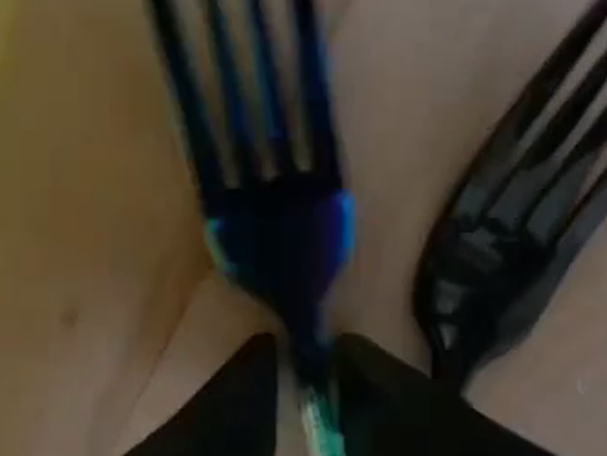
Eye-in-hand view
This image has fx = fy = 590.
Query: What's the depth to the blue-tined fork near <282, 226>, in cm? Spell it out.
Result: nine centimetres
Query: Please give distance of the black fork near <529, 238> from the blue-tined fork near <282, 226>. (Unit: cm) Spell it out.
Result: four centimetres
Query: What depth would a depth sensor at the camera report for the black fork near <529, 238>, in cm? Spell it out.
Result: ten centimetres
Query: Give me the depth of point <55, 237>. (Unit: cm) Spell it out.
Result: ten centimetres
